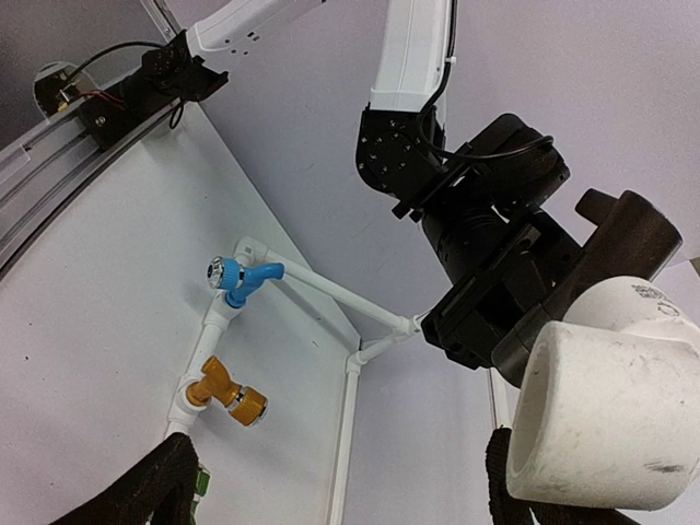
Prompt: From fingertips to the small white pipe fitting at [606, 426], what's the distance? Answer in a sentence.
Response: I estimate 6.5 cm.

